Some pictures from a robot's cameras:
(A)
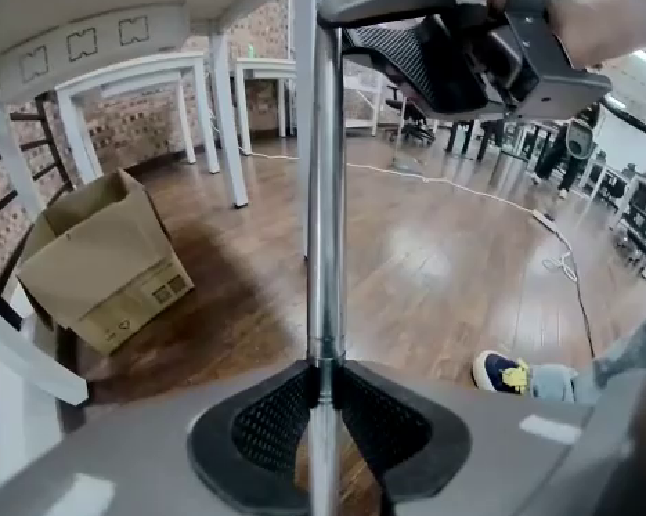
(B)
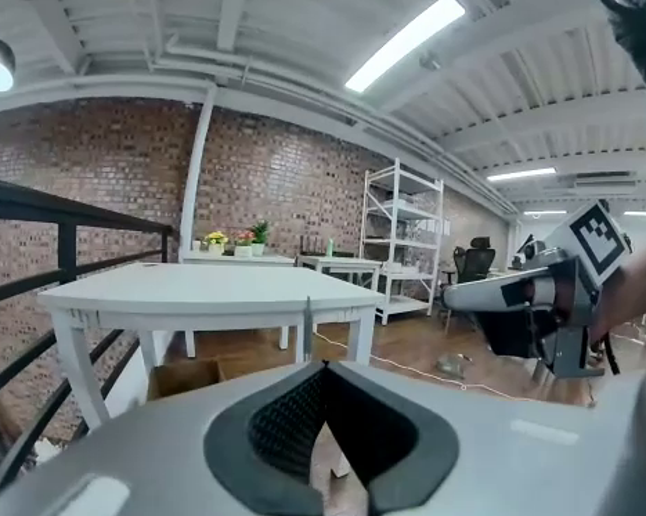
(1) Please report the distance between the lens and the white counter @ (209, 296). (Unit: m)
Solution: 0.438 metres
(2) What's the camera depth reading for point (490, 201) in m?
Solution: 4.385 metres
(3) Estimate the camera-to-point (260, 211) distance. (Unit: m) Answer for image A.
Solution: 0.846 metres
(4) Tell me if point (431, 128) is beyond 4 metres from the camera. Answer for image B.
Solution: no
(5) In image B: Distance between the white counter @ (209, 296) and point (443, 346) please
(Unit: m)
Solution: 2.026 metres
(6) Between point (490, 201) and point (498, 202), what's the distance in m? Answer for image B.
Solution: 0.216 metres
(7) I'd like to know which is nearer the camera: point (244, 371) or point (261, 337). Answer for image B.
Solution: point (244, 371)
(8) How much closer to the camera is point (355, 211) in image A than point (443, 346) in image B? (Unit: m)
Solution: 0.860 metres
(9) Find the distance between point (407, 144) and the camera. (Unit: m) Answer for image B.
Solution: 2.734 metres
